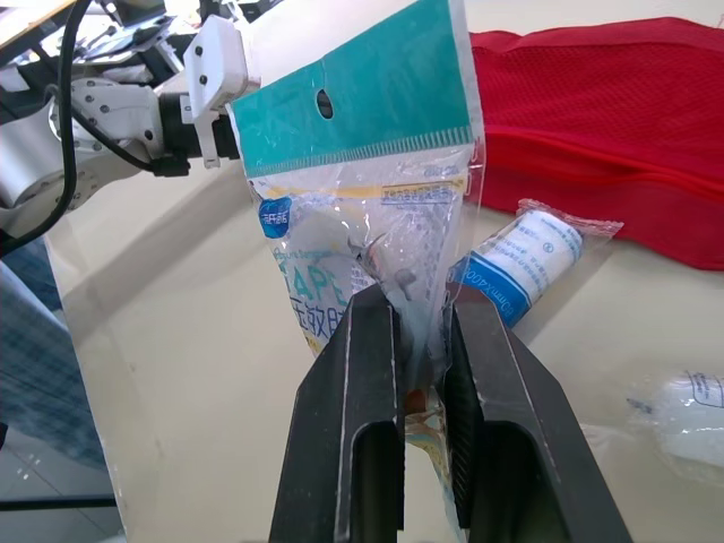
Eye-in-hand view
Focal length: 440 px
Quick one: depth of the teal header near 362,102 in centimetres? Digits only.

8.7

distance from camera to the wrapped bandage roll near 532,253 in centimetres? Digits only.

19.7

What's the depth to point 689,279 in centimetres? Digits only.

18.7

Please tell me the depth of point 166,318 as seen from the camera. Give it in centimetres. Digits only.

30.1

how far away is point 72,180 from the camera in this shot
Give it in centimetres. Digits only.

27.9

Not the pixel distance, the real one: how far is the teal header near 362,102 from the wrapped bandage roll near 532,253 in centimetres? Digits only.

13.6

